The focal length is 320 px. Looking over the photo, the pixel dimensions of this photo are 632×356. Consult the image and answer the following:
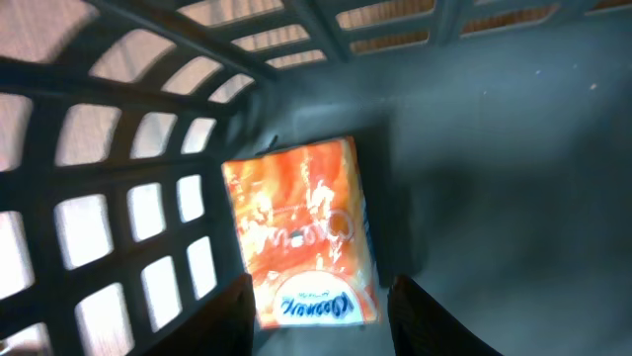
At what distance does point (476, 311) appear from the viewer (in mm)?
142

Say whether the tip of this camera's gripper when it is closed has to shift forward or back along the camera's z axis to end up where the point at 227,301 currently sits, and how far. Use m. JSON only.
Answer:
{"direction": "back", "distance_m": 0.018}

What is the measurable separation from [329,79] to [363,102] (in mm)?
18

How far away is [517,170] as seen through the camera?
0.13 m

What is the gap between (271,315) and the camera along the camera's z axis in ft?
0.44

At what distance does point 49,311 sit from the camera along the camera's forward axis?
8.8 cm

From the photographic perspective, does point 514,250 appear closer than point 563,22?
No

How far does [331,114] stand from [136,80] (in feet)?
0.25

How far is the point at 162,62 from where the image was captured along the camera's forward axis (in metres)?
0.09

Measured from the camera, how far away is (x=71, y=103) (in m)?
0.08

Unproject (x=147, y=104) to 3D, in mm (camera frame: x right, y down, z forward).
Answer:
(-55, -24, 102)

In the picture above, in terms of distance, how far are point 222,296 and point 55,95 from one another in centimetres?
6.4

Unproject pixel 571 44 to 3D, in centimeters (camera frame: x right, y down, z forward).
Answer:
(9.2, -4.9, 11.6)

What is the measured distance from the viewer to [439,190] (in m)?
0.14

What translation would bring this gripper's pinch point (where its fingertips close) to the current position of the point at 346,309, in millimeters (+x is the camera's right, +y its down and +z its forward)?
(12, 17, 30)

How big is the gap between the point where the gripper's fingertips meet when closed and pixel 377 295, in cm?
4.2

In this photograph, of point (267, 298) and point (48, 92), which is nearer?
point (48, 92)

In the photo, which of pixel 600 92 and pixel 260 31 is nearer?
pixel 260 31

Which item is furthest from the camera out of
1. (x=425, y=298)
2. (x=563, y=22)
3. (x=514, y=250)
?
(x=514, y=250)

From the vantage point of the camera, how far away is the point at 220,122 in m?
0.14

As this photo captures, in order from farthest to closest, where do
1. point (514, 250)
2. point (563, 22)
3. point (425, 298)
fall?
point (514, 250) > point (563, 22) > point (425, 298)

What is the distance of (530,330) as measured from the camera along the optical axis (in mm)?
138

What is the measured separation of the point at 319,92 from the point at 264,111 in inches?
1.05

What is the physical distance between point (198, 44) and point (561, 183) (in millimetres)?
140

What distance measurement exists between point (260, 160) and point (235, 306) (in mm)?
59

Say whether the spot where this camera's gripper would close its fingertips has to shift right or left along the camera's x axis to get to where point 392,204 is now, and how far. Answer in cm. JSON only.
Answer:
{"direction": "right", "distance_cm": 3.4}

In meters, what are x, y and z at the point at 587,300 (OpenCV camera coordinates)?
(0.110, 0.050, 0.131)
